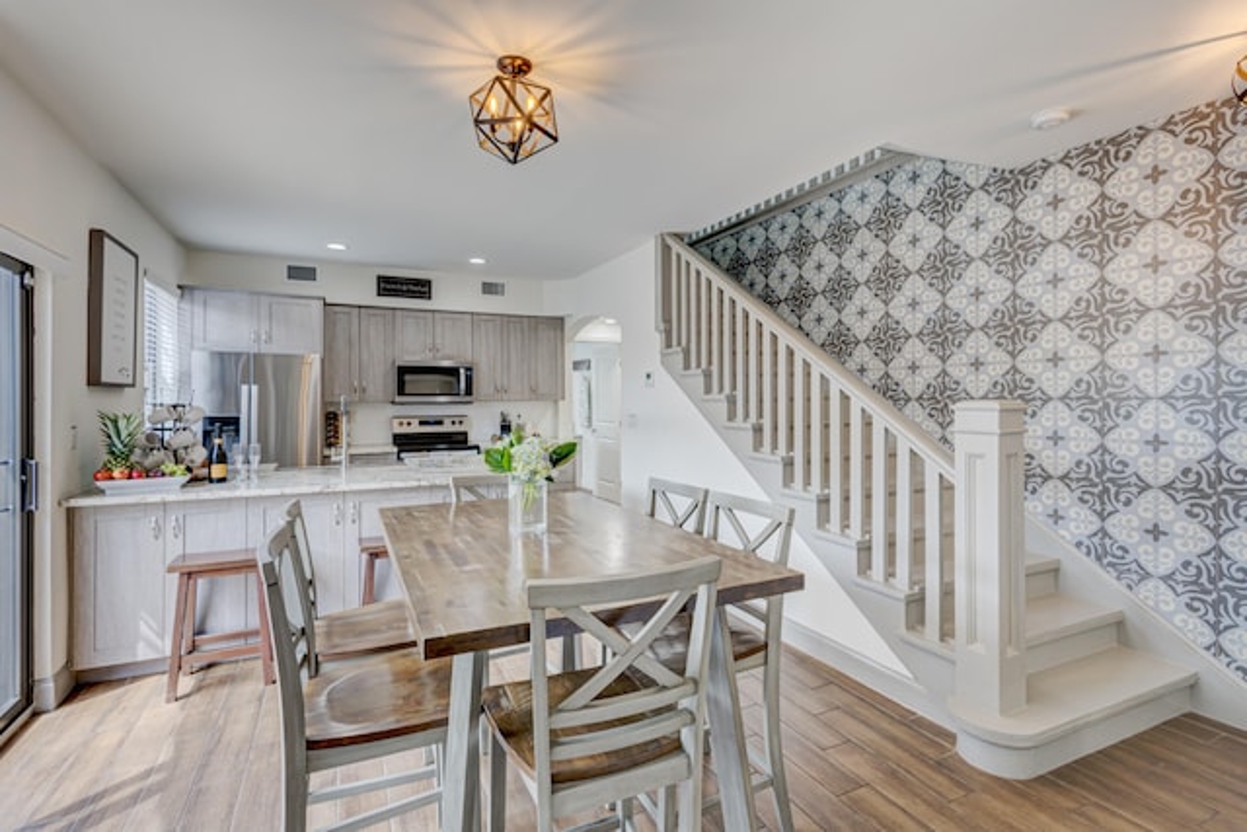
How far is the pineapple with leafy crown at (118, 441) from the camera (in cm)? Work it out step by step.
Opposite edges: (114, 411), (114, 471)
Physical size ≈ 31.1 cm
Size in pixels = 471 - 411 = 60 px
Focal length ≈ 610 px
Distance from the camera = focal length × physical size / size in pixels = 610 × 31.1 / 60 = 316.2 cm
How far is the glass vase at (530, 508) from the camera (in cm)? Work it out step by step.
Opposite edges: (528, 478), (528, 533)
Physical size ≈ 20.7 cm
Size in pixels = 533 - 478 = 55 px
Distance from the camera = focal length × physical size / size in pixels = 610 × 20.7 / 55 = 229.6 cm
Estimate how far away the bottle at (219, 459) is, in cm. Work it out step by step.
Opposite edges: (218, 436), (218, 482)
Physical size ≈ 27.3 cm
Size in pixels = 482 - 436 = 46 px
Distance from the camera = focal length × physical size / size in pixels = 610 × 27.3 / 46 = 362.0 cm
